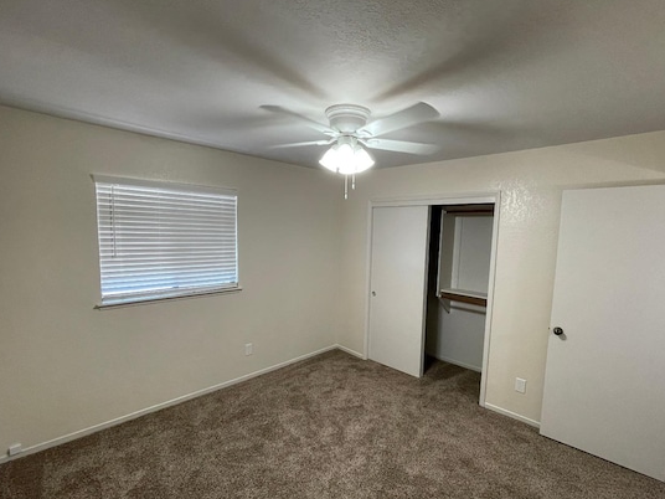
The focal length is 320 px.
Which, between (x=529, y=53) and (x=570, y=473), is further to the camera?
(x=570, y=473)

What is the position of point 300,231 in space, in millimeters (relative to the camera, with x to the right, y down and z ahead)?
(-357, -203, 3809)

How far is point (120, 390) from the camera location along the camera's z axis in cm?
265

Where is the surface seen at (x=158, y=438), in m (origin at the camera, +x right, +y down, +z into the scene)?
(-1.31, 1.43, 2.46)

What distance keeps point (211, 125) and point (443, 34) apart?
1755 mm

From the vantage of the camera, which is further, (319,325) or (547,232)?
(319,325)

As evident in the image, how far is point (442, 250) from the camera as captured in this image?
12.8ft

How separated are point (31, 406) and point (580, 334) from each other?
3.94 m

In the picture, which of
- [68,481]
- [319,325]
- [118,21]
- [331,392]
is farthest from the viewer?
[319,325]

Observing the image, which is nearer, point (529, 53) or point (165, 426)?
point (529, 53)

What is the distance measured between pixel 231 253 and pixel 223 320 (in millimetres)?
670

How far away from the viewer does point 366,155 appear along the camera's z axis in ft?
6.30

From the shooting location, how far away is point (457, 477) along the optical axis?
203 cm

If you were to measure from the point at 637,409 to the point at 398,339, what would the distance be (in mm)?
2079

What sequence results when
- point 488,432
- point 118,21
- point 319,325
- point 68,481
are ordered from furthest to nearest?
point 319,325, point 488,432, point 68,481, point 118,21

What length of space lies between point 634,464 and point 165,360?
3.68 meters

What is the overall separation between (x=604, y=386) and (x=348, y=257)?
2.79 meters

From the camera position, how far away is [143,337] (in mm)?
2741

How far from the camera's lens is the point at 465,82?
4.95ft

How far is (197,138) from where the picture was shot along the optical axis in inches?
108

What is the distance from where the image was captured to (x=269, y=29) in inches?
46.9

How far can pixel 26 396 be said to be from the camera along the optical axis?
2267 mm

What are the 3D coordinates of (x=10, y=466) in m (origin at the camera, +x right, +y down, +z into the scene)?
(-2.09, 1.41, 2.17)
